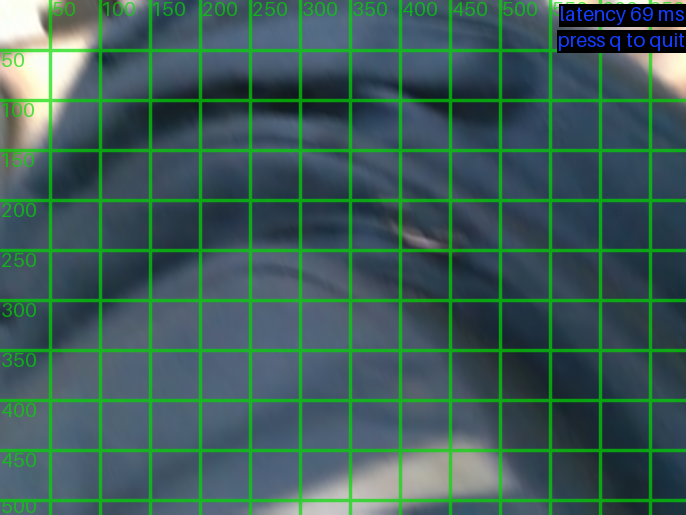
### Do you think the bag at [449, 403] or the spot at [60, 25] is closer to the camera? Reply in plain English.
The bag at [449, 403], I think.

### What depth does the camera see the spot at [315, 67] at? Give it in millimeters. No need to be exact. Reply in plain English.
That's 180 millimeters.

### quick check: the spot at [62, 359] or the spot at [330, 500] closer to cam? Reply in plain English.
The spot at [330, 500], by the look of it.

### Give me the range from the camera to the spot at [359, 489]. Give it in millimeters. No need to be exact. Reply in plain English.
Roughly 163 millimeters.

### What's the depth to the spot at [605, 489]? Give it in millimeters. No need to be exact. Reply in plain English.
Around 139 millimeters.

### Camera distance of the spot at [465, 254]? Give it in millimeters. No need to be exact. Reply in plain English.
It's roughly 158 millimeters from the lens.

